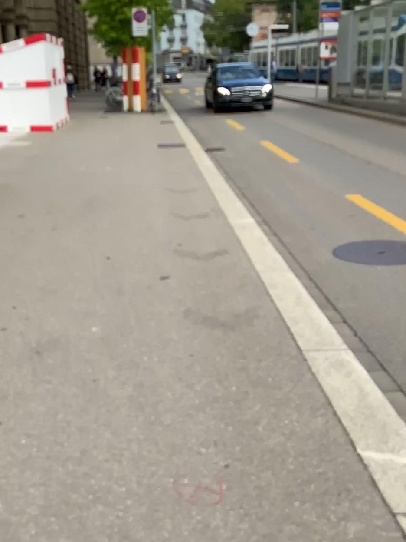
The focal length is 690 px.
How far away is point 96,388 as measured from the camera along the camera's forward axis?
2995mm

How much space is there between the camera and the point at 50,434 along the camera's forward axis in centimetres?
261

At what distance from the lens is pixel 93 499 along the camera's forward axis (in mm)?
2234

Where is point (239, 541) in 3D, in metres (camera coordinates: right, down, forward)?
(0.11, 0.81, 2.06)

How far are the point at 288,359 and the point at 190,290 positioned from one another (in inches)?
43.6

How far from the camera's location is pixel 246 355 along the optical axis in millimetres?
3408

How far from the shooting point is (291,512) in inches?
87.0

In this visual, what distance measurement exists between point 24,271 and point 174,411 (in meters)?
2.22

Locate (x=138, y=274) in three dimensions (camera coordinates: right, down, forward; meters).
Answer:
(-0.43, 0.03, 4.62)

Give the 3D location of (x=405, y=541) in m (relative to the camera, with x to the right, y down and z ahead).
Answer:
(0.61, 0.81, 2.09)

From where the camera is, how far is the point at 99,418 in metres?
2.75

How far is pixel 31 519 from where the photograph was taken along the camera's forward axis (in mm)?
2125

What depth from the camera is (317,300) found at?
429 cm

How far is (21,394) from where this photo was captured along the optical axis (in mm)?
2914
